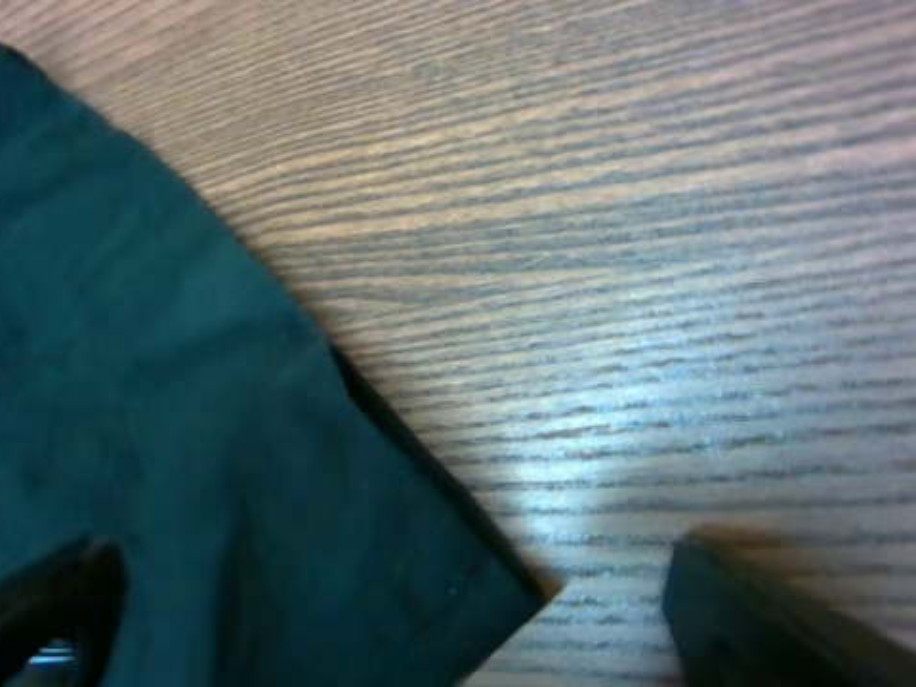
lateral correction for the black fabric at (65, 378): Left: 3.4 inches
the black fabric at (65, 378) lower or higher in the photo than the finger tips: Higher
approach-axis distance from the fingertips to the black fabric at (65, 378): 2.8 inches
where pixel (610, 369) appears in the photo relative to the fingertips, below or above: Above
